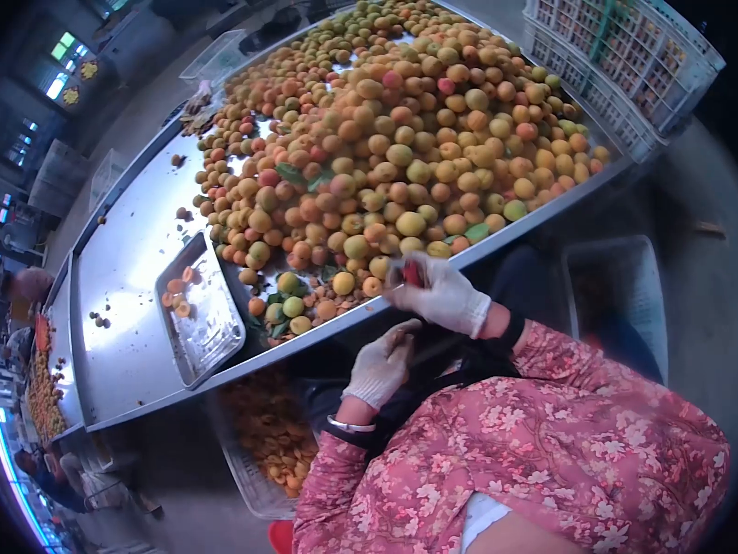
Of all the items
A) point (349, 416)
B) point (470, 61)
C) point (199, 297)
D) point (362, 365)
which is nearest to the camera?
point (349, 416)

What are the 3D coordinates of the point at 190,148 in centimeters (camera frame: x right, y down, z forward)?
(-64.6, -45.9, 79.6)

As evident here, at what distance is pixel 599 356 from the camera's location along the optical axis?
0.825 ft

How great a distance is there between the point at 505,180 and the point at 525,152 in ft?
0.324

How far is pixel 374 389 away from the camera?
1.128ft

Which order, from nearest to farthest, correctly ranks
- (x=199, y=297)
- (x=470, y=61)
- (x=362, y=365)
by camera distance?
(x=362, y=365)
(x=470, y=61)
(x=199, y=297)

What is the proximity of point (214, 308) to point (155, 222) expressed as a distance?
46.6cm

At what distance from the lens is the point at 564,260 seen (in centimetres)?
57.8

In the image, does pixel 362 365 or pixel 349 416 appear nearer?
pixel 349 416

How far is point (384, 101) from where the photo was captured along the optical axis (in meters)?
0.484

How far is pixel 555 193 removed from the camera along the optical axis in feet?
1.520

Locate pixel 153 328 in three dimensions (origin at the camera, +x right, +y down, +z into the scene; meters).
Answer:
(-0.672, 0.166, 0.686)

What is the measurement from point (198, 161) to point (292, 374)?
74.2 centimetres

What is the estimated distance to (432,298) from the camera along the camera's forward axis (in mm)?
306

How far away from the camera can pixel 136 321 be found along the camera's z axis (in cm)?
70.6

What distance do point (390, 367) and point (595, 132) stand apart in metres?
0.721

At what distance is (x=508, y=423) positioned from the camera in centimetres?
22.3

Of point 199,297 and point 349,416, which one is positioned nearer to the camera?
point 349,416

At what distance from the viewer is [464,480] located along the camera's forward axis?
181 millimetres

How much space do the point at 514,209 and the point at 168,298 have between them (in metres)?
0.863

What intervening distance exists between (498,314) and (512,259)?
201 millimetres

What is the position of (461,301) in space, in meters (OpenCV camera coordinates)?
(0.101, 0.027, 0.300)
